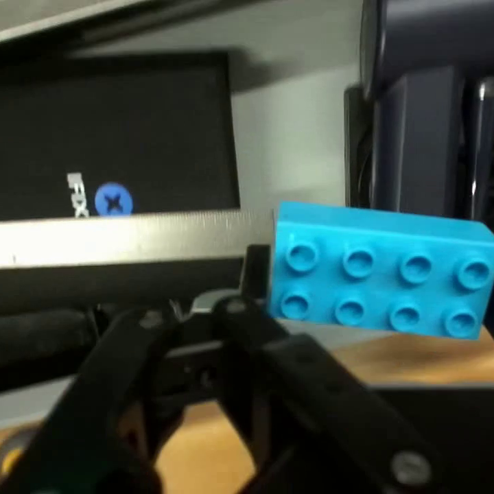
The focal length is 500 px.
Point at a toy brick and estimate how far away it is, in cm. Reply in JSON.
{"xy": [382, 274], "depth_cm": 14.5}
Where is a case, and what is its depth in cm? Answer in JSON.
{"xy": [49, 123], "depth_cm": 27.1}
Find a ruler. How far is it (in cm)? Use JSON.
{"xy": [165, 238], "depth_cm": 28.3}
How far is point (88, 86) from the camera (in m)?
0.266
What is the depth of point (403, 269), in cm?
14.2
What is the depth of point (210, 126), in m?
0.273
